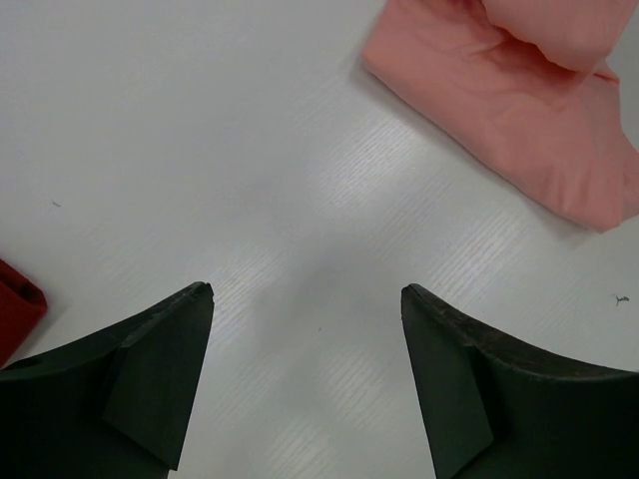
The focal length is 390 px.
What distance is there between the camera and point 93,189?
11.99 inches

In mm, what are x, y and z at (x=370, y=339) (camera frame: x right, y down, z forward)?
(39, 75, 311)

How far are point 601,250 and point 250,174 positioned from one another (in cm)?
31.0

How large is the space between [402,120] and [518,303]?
183 millimetres

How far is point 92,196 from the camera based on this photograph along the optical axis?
30.4 cm

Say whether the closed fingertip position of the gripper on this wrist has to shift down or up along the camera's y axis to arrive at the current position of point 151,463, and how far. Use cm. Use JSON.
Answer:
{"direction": "down", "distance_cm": 3.8}

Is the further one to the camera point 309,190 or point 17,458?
point 309,190

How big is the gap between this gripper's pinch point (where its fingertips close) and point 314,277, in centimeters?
16.3

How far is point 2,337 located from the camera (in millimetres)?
264

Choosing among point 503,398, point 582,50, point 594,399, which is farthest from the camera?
point 582,50

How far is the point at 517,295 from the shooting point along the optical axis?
327 mm

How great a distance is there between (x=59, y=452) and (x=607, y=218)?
36.1 centimetres

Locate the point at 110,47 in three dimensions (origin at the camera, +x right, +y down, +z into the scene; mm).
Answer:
(-174, -162, 317)

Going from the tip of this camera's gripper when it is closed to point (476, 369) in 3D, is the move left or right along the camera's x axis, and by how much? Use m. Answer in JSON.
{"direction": "right", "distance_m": 0.037}

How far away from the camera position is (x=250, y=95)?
0.324 m

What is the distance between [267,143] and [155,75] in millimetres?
107

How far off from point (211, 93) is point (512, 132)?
0.248m

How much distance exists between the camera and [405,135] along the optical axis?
33.2cm

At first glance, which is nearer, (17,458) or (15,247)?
(17,458)

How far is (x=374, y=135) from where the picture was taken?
1.082ft

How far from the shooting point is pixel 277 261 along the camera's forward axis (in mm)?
311

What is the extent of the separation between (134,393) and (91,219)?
261 mm

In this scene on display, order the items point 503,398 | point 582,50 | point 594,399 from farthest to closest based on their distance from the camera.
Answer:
point 582,50, point 503,398, point 594,399

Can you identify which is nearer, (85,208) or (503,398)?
(503,398)

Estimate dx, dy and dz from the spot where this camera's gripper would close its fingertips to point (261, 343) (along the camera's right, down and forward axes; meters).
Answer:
(-0.042, 0.061, 0.154)

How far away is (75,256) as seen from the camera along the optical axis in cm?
29.8

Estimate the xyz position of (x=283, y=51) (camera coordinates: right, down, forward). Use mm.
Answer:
(-33, -165, 330)
